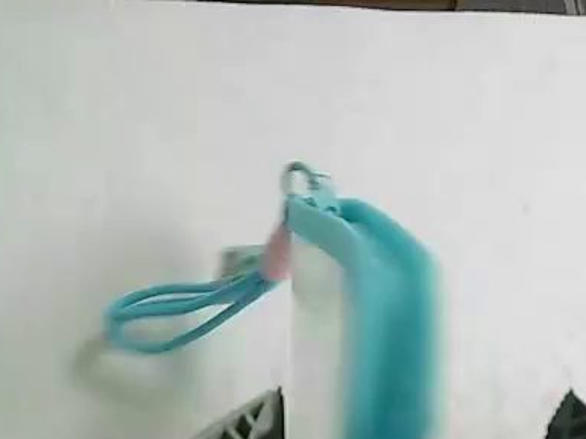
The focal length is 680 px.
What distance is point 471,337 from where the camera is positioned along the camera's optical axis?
1.149ft

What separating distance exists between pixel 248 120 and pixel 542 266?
19.1 centimetres

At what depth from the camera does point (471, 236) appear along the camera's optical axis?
0.38m

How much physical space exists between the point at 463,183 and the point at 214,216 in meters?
0.15

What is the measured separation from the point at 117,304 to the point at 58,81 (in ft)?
0.51

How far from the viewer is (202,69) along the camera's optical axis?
437 mm

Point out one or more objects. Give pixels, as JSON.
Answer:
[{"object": "pouch", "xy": [359, 345]}]

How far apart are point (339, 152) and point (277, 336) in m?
0.12

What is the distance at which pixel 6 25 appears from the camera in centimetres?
45.0

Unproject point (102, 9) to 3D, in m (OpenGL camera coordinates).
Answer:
(-0.122, 0.134, -0.458)

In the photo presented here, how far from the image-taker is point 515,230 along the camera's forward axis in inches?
15.12

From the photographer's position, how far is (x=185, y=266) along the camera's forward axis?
14.49 inches

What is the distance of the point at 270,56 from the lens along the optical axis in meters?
0.44

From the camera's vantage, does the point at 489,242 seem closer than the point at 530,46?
Yes

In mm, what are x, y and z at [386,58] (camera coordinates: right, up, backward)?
(60, 103, -446)

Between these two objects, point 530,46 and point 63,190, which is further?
point 530,46

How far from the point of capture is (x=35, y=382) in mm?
335
